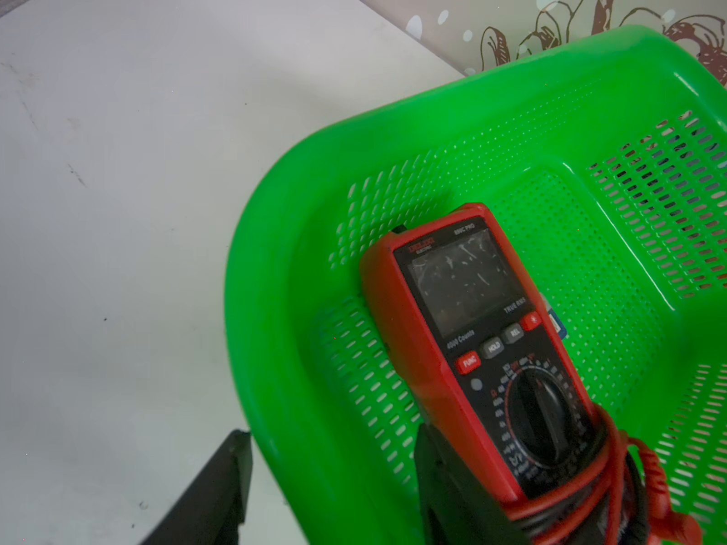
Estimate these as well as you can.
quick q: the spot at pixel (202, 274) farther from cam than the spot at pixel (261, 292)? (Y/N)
Y.

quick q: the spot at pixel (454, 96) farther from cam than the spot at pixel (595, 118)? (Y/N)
N.

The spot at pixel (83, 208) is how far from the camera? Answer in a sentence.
The distance from the camera to the spot at pixel (83, 208) comes out to 15.0 centimetres.

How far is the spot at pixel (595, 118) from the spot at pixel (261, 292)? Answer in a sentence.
Measured in 3D, the distance from the spot at pixel (595, 118) to the spot at pixel (261, 292) is 29.7 centimetres.

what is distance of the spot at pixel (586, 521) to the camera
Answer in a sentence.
The distance from the camera to the spot at pixel (586, 521) comes out to 13.2 centimetres.

